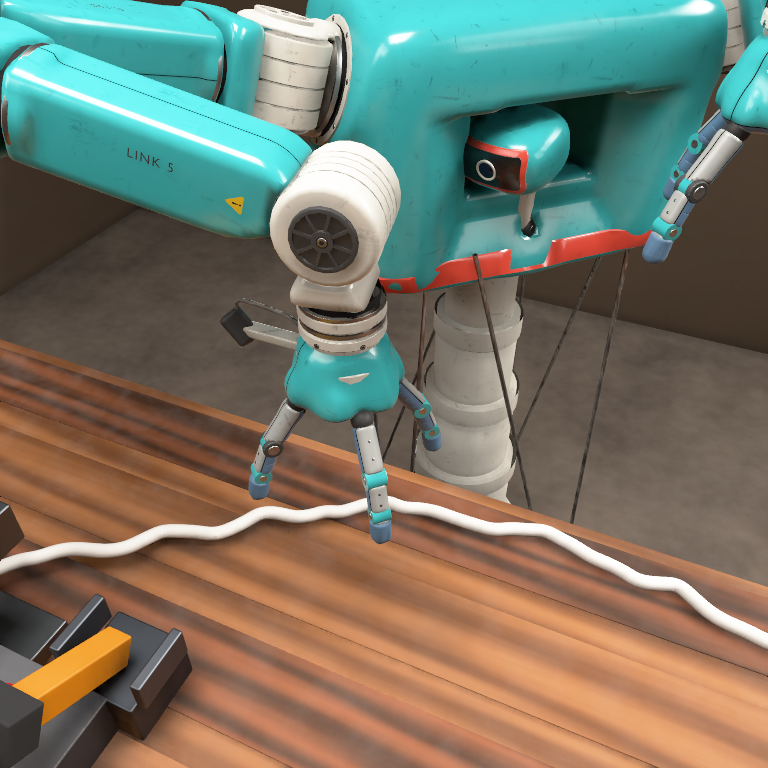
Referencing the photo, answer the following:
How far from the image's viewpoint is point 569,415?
6.712ft

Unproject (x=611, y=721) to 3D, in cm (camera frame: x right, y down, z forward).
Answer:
(19.2, 28.5, 61.1)

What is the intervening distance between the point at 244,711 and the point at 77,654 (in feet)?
0.500

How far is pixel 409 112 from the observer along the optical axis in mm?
673

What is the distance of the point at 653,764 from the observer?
58.4 cm

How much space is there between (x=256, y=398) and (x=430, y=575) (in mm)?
1441

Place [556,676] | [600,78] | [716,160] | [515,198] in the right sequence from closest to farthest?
[716,160] → [556,676] → [600,78] → [515,198]

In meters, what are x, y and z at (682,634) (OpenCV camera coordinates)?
(0.278, 0.233, 0.674)

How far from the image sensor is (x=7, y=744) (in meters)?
0.462

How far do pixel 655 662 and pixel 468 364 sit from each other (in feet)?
1.570

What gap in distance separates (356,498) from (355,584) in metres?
0.112

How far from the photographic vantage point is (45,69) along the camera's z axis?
0.401m

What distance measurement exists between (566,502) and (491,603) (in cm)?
115.3

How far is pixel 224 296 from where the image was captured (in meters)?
2.515

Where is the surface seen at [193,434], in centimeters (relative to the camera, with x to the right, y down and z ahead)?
(-23.1, 6.1, 87.9)

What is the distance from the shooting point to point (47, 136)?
410 mm

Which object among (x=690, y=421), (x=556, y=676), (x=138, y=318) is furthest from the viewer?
(x=138, y=318)

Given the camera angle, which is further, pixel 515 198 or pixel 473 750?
pixel 515 198

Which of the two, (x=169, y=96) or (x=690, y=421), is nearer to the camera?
(x=169, y=96)

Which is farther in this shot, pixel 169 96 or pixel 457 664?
pixel 457 664

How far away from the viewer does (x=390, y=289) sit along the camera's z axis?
2.662ft

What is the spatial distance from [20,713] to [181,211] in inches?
13.40

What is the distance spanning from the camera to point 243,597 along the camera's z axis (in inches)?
27.78
